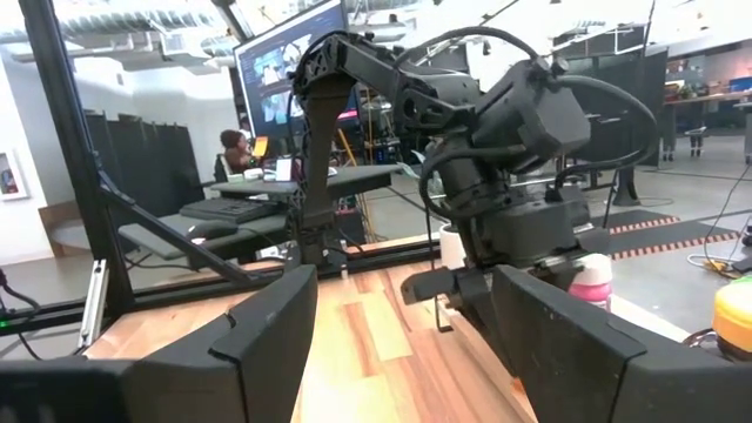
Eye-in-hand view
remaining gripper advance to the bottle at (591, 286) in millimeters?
211

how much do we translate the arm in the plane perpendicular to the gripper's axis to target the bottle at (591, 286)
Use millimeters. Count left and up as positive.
[-193, -133]

